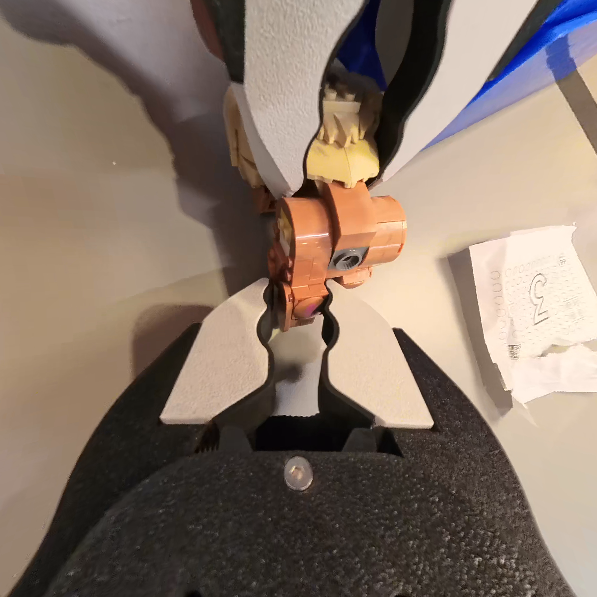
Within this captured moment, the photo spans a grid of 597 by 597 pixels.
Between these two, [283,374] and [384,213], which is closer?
[384,213]

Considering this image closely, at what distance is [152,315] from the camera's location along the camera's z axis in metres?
0.141

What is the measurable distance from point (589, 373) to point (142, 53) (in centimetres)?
39.4

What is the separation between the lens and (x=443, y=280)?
7.73 inches

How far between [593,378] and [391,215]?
0.236m

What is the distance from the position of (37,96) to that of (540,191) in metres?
0.391

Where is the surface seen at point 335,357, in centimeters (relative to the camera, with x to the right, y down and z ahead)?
(1.2, 1.9, 8.2)

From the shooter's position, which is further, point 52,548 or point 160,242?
point 160,242

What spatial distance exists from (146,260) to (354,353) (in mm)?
129

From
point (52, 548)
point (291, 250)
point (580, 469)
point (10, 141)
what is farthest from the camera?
point (580, 469)

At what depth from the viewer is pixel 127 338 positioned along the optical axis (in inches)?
5.38

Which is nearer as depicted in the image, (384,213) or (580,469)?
(384,213)

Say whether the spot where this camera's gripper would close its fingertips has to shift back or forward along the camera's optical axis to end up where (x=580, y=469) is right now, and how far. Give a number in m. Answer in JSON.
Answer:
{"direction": "forward", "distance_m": 0.061}

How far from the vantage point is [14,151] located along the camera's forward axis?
135mm

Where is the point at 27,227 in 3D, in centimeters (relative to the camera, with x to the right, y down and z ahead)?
(-14.3, -3.7, 13.2)

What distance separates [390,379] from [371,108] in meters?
0.103

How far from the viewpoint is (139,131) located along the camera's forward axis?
153 mm

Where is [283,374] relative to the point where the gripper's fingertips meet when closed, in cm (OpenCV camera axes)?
(-0.9, 5.6, 1.1)

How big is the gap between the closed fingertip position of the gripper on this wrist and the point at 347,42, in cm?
14.6

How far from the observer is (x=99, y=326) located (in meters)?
0.134

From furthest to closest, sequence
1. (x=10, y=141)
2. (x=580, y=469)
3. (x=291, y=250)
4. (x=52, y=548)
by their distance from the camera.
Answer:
(x=580, y=469) → (x=10, y=141) → (x=291, y=250) → (x=52, y=548)

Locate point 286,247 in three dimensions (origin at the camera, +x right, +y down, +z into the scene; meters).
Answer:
(-0.005, -0.022, 0.106)

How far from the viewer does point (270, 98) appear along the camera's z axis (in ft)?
0.225

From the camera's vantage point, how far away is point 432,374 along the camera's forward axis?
7.6cm

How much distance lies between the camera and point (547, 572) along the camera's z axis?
4.2cm

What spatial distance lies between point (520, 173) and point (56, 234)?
363mm

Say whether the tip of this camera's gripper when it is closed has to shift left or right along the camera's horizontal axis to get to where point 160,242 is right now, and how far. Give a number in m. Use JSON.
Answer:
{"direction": "left", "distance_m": 0.081}
